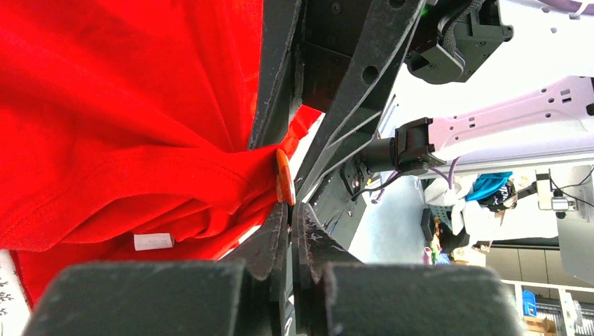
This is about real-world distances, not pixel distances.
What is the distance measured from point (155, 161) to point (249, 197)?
0.056 metres

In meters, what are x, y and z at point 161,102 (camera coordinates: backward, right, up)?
(-0.255, -0.117, 0.058)

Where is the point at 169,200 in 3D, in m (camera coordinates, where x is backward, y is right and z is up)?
(-0.180, -0.077, -0.018)

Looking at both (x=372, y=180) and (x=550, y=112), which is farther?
(x=372, y=180)

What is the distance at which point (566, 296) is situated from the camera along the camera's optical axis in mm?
3408

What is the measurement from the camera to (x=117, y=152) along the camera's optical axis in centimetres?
17.1

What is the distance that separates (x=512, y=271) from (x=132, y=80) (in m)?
5.084

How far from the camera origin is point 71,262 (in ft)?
0.637

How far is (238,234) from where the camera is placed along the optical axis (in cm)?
20.9

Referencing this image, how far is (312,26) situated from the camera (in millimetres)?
160

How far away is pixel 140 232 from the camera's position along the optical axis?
20.5 centimetres

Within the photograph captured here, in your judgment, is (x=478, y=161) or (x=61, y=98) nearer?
(x=61, y=98)

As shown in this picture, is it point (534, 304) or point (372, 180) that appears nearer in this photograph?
point (372, 180)

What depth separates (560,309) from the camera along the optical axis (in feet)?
11.006

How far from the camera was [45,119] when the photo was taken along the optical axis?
0.175m

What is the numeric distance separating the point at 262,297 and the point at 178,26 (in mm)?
289

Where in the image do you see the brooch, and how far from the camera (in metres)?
(283, 176), 0.147 metres

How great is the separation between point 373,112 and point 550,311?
467.1 cm
